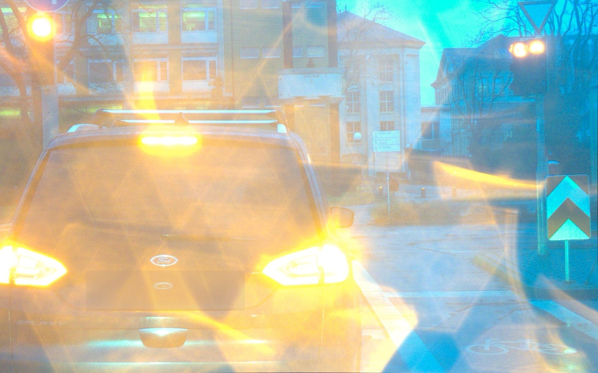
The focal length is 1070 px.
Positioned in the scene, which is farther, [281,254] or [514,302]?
[514,302]

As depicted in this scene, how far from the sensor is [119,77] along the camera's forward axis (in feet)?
42.0

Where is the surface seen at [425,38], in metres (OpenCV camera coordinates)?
(1.90, -2.12, 15.78)

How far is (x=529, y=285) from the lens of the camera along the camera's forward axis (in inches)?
490

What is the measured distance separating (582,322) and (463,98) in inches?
132

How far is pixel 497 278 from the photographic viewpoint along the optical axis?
41.1 feet

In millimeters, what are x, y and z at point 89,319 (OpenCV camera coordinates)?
(-907, 593, 4656)

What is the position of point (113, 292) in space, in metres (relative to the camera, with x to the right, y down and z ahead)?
(-0.81, 0.48, 4.72)

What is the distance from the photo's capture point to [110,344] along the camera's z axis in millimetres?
4692

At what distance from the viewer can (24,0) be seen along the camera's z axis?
1255 centimetres

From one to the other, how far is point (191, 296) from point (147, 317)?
0.69 feet

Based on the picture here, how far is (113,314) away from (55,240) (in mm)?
413

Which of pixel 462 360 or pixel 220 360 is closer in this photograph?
pixel 220 360

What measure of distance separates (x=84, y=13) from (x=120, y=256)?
27.8 ft

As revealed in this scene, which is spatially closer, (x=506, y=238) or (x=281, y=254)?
(x=281, y=254)

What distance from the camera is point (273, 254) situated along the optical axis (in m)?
4.74

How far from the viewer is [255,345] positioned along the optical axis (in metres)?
4.72

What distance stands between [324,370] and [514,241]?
818 cm

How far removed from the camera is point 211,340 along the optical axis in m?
4.69

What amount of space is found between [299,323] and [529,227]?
322 inches

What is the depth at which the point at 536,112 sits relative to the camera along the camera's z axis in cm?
1246
